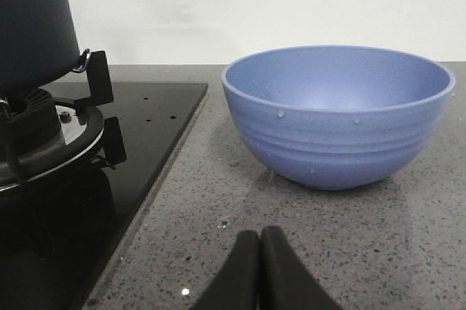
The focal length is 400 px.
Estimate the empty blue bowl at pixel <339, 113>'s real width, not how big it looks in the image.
12.0 centimetres

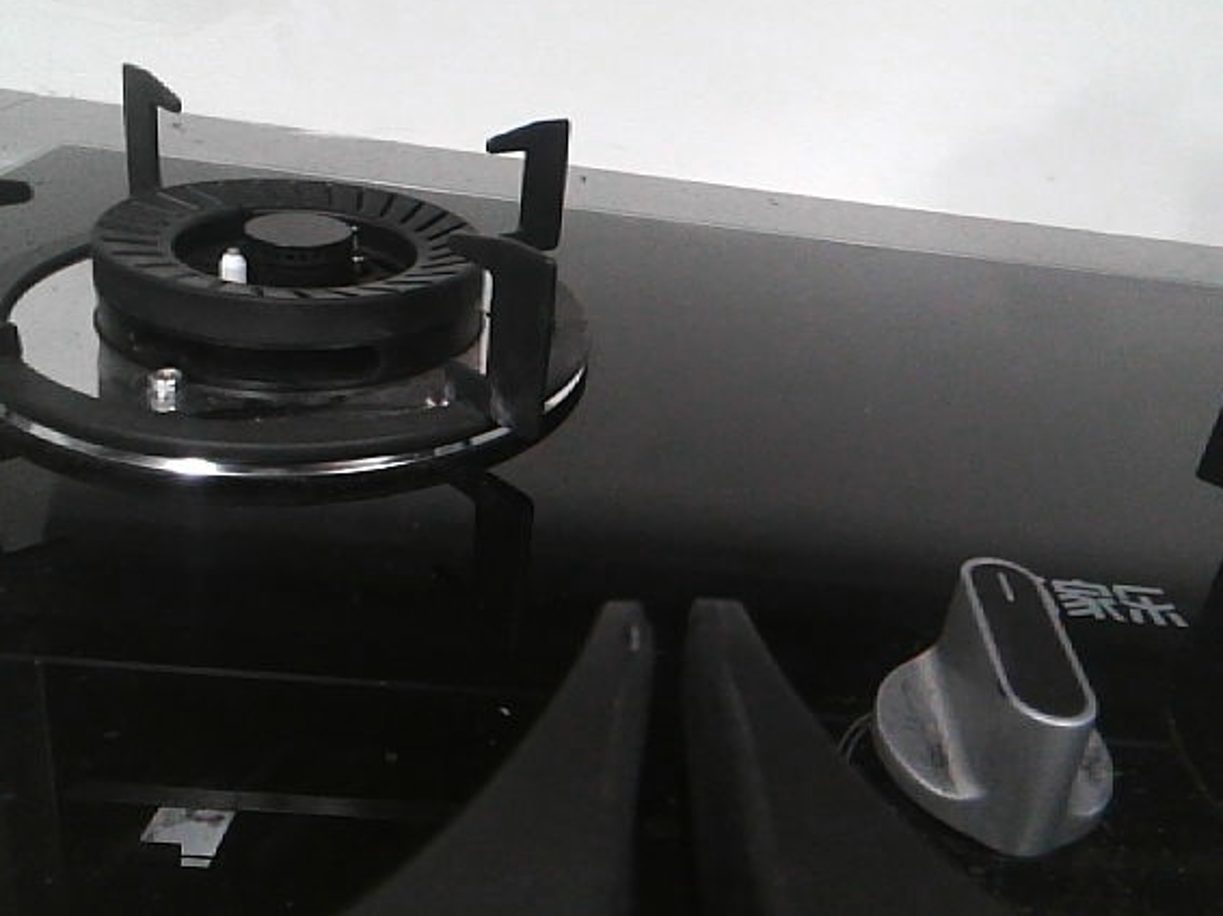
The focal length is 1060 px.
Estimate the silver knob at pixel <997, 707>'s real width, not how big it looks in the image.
4.2 centimetres

